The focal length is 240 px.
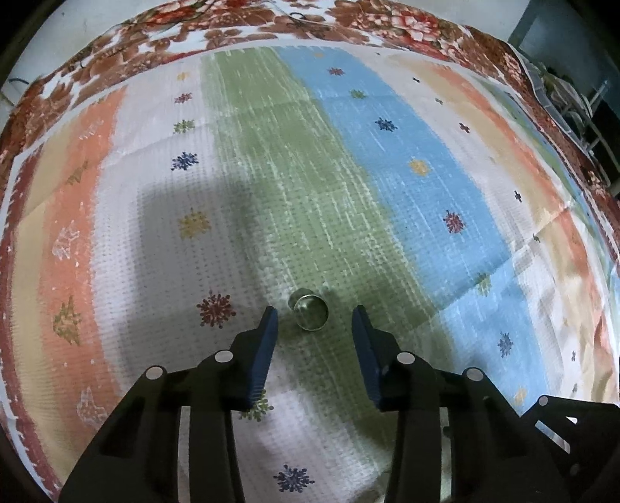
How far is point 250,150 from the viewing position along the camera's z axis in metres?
0.17

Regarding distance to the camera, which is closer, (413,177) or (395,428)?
(395,428)

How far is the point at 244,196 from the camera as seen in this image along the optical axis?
6.19 inches

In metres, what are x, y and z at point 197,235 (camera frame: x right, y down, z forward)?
(-0.076, -0.013, 0.142)

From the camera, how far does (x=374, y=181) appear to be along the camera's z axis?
0.584 ft

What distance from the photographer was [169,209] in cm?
14.5

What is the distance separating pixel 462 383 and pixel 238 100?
0.28 metres

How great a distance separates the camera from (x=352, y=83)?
0.23 meters

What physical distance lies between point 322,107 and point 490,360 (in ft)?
0.91

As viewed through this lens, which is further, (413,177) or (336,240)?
(413,177)

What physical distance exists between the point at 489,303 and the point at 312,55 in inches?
14.79

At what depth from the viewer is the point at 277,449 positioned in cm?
10.2

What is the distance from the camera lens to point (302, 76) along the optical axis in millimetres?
226

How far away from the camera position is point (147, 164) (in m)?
0.15

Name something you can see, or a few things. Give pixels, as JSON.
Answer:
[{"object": "silver ring", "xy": [311, 312]}]

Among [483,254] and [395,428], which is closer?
[395,428]

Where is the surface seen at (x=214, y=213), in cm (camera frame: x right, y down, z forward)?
(-6.8, -2.9, 15.0)

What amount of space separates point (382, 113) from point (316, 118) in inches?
3.12
